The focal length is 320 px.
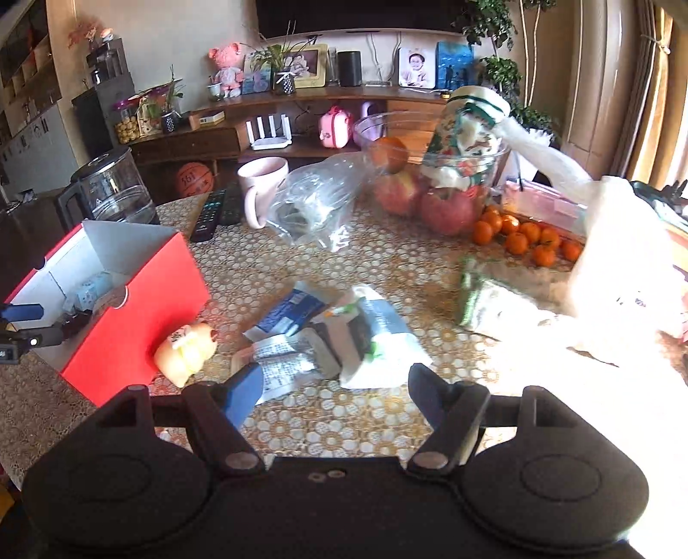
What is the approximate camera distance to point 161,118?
5.590 feet

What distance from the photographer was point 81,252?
16.70 inches

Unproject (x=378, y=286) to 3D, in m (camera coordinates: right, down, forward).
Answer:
(0.052, -0.010, 0.404)

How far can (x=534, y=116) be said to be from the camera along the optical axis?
1.120 meters

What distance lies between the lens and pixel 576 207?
1.382ft

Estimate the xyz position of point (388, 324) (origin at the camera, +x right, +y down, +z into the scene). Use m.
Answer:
(0.048, 0.029, 0.297)

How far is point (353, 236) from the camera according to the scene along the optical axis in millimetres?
483

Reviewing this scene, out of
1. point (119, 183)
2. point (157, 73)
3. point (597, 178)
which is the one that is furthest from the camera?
point (157, 73)

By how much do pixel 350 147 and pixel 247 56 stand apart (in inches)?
37.05

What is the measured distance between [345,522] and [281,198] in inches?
17.34

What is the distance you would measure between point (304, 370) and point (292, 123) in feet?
6.076

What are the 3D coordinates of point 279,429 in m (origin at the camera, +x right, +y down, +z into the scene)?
(-0.055, 0.127, 0.279)

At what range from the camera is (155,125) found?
1813 mm

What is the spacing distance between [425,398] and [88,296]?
50.3 centimetres

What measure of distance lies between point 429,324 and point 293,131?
1808mm

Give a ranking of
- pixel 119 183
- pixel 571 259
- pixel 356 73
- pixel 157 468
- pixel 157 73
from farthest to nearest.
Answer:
pixel 157 73, pixel 356 73, pixel 119 183, pixel 571 259, pixel 157 468

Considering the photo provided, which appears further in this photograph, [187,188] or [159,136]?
[159,136]

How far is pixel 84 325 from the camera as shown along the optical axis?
1.243 ft

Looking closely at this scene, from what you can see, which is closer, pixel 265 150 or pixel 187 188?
pixel 187 188

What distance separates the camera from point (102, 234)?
410mm

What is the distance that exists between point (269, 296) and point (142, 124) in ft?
7.513

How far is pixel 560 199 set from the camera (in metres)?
0.440

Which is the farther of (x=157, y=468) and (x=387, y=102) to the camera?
(x=387, y=102)
